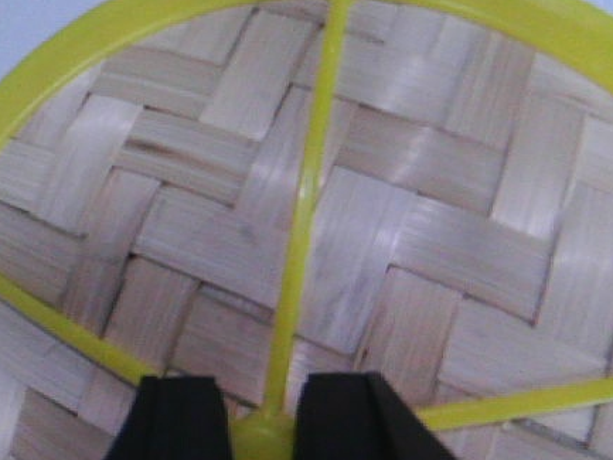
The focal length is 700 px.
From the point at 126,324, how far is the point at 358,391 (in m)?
0.068

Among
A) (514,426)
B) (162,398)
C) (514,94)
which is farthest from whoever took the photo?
(514,94)

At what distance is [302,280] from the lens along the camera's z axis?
15.6cm

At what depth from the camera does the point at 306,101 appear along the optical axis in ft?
0.558

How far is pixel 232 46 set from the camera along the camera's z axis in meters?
0.179

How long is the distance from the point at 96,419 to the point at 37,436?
1.5cm

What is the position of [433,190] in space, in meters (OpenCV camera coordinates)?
(0.029, -0.009, 0.162)

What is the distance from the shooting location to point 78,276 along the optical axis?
16.1 centimetres

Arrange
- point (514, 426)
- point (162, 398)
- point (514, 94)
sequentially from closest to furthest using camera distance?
point (162, 398)
point (514, 426)
point (514, 94)

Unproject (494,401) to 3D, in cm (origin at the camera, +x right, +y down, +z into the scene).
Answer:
(3.9, 3.5, 14.7)

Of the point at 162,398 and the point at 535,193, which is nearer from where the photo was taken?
the point at 162,398

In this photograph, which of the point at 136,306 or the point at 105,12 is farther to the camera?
the point at 105,12

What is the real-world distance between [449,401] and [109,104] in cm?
10.8

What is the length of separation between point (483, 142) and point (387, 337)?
0.170 ft

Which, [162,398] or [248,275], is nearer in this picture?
[162,398]

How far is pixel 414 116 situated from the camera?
16.9 centimetres

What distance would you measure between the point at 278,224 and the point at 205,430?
0.233ft

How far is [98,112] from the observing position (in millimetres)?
175

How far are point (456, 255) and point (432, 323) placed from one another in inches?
0.64

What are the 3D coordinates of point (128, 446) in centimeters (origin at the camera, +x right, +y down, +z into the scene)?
(-2.4, 2.9, 9.1)

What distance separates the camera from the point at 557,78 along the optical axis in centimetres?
17.3

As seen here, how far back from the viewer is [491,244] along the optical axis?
15.8 centimetres

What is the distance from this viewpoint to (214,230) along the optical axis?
0.528 ft
